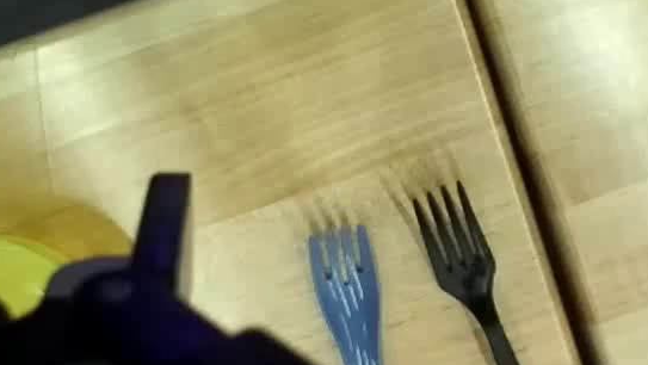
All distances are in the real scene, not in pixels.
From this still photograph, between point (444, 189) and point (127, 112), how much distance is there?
0.136m

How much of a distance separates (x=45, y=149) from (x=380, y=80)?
0.142m

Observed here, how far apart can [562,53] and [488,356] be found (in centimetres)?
13.2

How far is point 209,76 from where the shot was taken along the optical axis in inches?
14.06

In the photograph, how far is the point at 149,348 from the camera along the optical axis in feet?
0.335

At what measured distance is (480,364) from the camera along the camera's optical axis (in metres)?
0.385

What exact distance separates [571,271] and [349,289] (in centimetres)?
9.6

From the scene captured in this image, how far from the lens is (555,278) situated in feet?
1.285

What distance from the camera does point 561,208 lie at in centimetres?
37.6

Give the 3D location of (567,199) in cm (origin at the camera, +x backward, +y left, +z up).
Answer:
(-37.5, -10.2, -0.7)

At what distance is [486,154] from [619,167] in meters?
0.057

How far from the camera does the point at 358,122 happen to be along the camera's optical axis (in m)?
0.363

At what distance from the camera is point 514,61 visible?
0.363 meters

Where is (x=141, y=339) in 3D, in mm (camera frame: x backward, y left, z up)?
(-105, 22, -19)

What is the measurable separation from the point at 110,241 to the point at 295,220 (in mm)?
79

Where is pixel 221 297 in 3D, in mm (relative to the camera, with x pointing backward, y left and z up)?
(-375, 44, -49)

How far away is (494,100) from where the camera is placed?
0.366 meters

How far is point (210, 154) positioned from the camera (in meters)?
0.363
